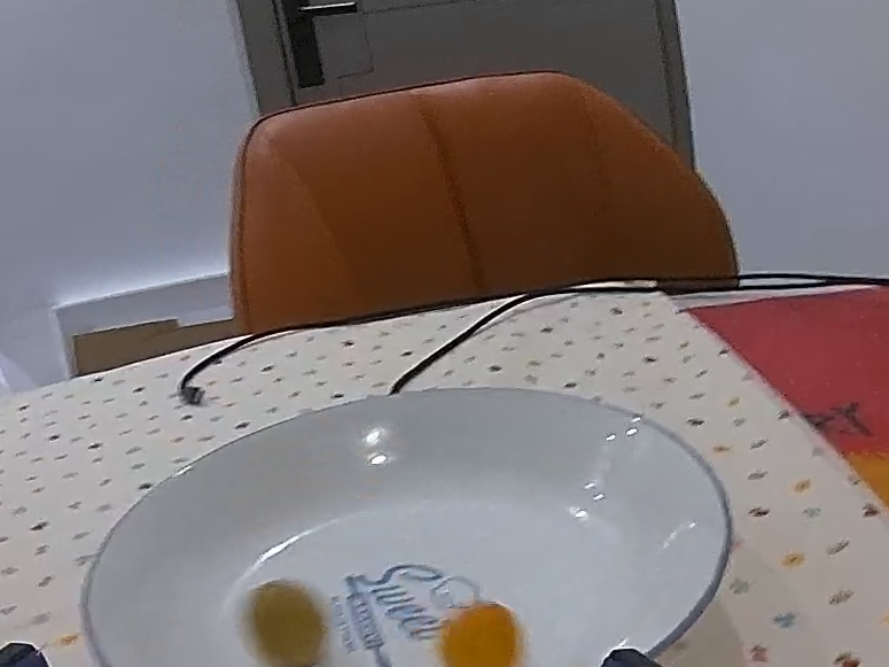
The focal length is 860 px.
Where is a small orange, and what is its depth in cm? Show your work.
Pixel: (481, 641)
Opposite edges: (445, 627), (517, 663)
Size in the image = √((517 - 445)² + (663 - 627)²) = 80 px
Physical size ≈ 2.3 cm
Depth = focal length × physical size / size in the image = 860 × 2.3 / 80 = 24.7 cm
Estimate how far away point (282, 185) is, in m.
0.66
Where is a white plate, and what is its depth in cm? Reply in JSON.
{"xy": [570, 511], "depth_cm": 30.5}
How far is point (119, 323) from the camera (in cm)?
178.2
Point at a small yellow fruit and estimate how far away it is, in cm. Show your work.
Pixel: (283, 614)
Opposite edges: (253, 640), (323, 610)
Size in the image = √((323 - 253)² + (640 - 610)²) = 76 px
Physical size ≈ 2.4 cm
Depth = focal length × physical size / size in the image = 860 × 2.4 / 76 = 27.2 cm
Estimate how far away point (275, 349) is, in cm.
57.3
